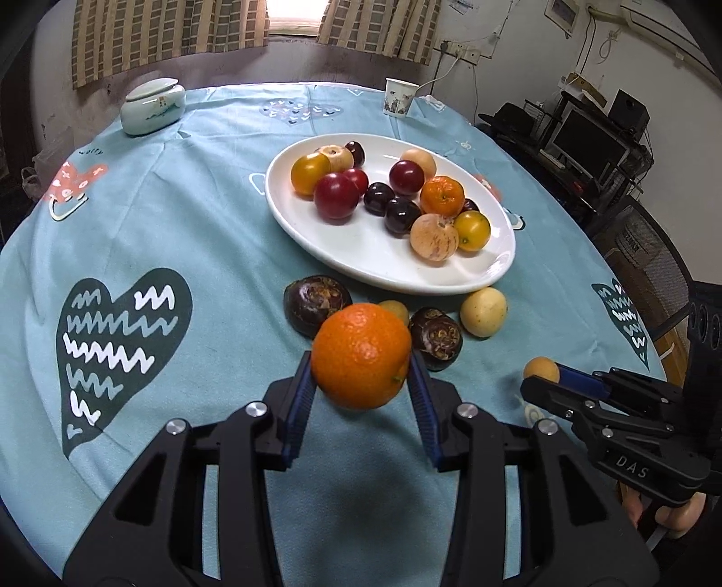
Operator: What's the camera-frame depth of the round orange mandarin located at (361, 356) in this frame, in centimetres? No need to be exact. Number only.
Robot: 10
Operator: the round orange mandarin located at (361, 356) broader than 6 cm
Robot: no
